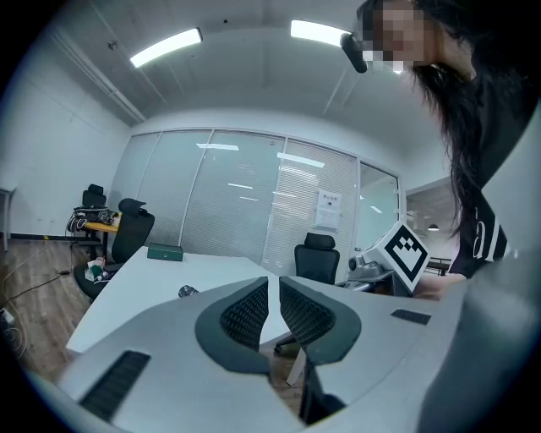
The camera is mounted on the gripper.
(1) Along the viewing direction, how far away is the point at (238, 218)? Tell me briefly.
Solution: 4.7 ft, roughly.
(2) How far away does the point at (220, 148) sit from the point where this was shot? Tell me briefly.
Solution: 5.0 ft, roughly.
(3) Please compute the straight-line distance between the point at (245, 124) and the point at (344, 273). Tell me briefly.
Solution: Just about 7.9 ft.
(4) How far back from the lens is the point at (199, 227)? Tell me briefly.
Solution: 4.7 ft.
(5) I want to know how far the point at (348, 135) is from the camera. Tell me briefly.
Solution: It's about 5.3 ft away.
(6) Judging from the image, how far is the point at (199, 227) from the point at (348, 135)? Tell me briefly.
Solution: Approximately 8.2 ft.
